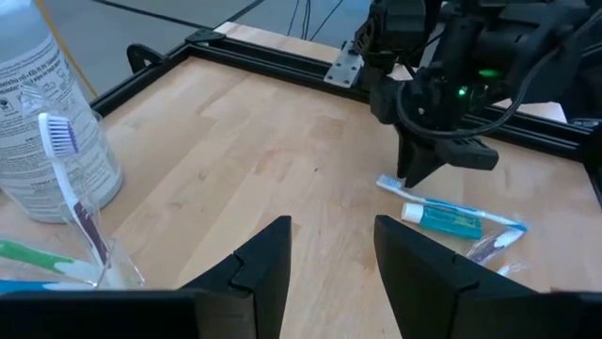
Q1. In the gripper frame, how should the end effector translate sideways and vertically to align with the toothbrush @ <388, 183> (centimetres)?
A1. 10.4 cm right, 10.0 cm down

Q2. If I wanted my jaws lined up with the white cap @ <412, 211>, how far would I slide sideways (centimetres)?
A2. 12.2 cm right

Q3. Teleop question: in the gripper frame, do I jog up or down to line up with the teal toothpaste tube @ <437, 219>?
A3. down

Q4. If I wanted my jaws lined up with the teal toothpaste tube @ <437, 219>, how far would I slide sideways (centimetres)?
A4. 15.0 cm right

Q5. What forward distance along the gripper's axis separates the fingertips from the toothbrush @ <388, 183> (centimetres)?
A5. about 29.0 cm

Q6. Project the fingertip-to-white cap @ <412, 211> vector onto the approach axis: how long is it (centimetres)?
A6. about 23.7 cm

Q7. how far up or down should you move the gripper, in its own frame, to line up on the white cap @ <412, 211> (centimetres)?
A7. 11.6 cm down

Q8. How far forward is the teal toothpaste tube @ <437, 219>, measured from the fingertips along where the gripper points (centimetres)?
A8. about 22.8 cm

